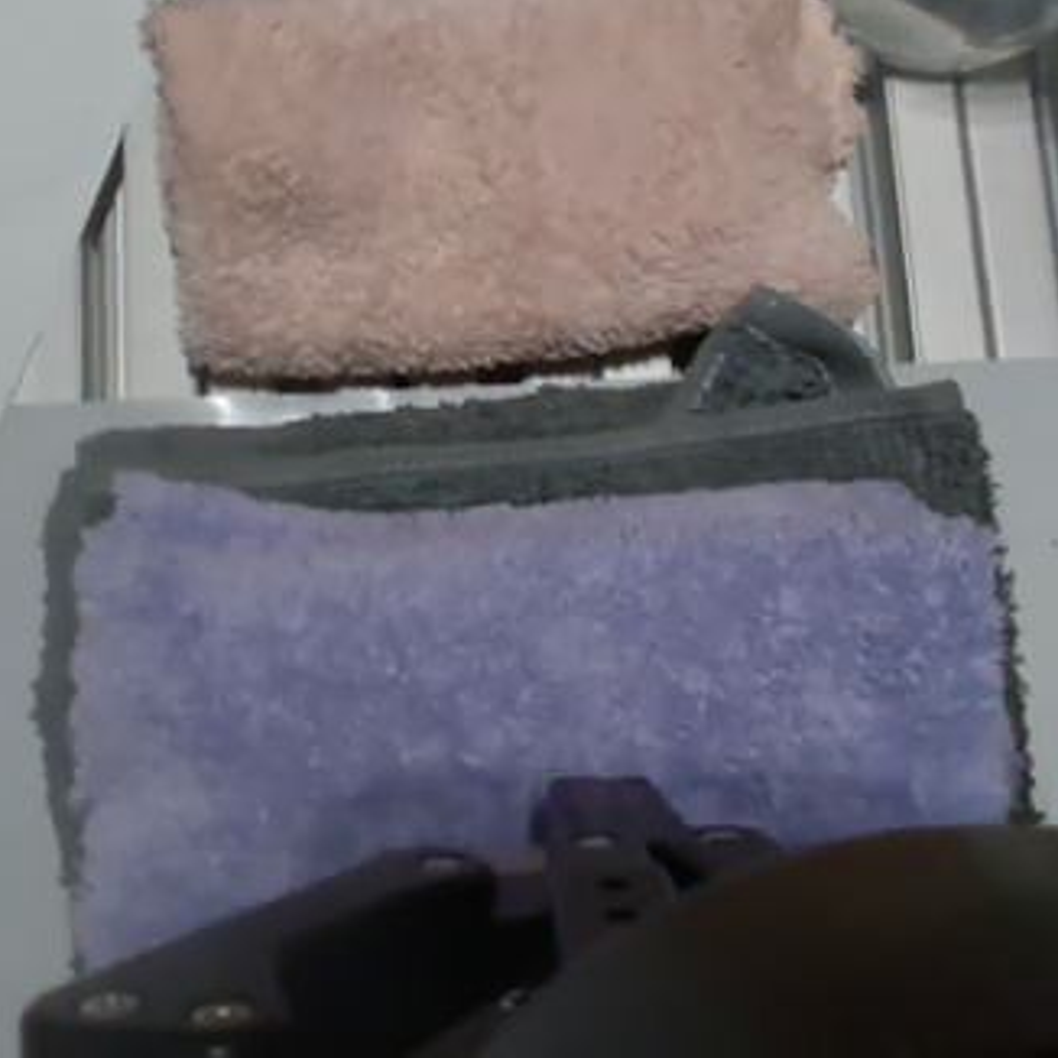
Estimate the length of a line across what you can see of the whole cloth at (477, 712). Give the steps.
Physical size ≈ 15.5 cm
Edge pixels: (72, 719), (1004, 705)
Apparent size = √((1004 − 72)² + (719 − 705)²) = 932 px
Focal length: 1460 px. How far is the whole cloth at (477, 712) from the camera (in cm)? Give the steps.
Distance from the camera = focal length × physical size / apparent size = 1460 × 15.5 / 932 = 24.3 cm
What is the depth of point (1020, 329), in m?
0.340
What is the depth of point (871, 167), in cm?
34.9
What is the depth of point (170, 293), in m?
0.345
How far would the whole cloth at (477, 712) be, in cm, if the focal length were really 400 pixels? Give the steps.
Distance from the camera = focal length × physical size / apparent size = 400 × 15.5 / 932 = 6.7 cm
